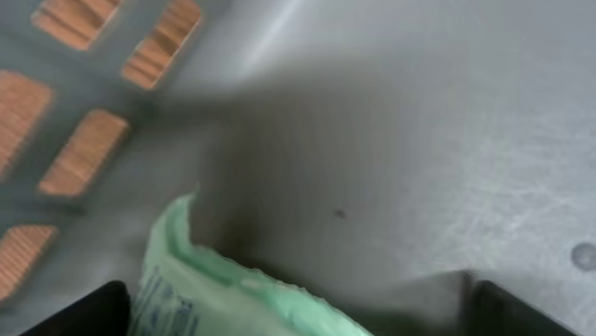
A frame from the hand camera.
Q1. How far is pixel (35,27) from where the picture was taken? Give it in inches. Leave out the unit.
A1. 3.5

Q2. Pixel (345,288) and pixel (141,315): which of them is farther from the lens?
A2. pixel (345,288)

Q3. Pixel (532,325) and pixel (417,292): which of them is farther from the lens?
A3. pixel (417,292)

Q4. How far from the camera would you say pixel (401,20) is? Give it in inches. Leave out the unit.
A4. 4.6

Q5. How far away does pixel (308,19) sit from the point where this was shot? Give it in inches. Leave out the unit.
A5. 4.8

